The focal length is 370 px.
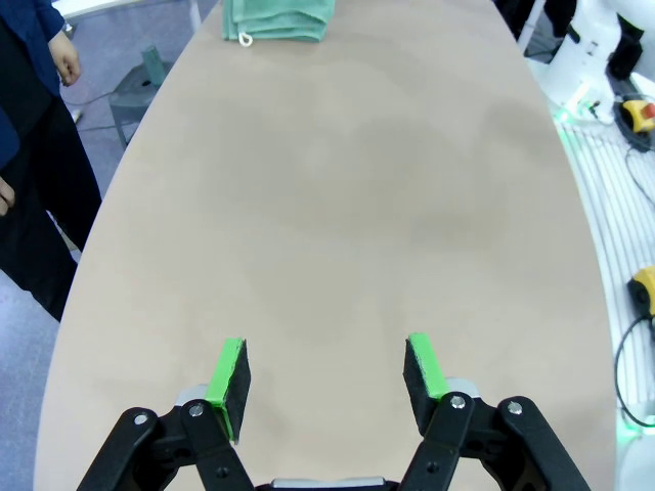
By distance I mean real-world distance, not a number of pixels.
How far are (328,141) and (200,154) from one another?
0.154m

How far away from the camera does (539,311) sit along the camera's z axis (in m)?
0.338

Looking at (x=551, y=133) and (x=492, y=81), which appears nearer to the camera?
(x=551, y=133)

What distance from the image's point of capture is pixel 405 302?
0.341 metres

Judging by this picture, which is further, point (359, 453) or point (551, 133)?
point (551, 133)

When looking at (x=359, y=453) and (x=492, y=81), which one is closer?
(x=359, y=453)

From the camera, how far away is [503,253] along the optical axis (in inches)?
14.47

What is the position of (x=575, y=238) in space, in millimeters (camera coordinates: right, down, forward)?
(301, -16, 379)

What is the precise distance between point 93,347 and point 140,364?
59mm

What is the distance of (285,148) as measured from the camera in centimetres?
42.2

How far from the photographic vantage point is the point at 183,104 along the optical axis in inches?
18.11

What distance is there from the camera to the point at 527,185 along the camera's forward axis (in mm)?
412

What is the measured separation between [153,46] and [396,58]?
970 mm

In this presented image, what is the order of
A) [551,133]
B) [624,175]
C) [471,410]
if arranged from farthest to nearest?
[624,175] → [551,133] → [471,410]

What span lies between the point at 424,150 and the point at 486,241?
13.5 cm

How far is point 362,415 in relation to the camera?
0.294m

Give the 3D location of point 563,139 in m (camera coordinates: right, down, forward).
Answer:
(0.506, -0.240, 0.655)

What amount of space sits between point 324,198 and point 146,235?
0.196m

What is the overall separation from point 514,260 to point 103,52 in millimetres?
2782

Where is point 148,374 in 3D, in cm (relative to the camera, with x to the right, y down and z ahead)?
(-16.3, 11.3, 30.2)

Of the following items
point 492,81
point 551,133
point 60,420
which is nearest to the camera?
point 60,420

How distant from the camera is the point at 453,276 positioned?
1.161ft

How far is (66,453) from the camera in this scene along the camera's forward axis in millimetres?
258
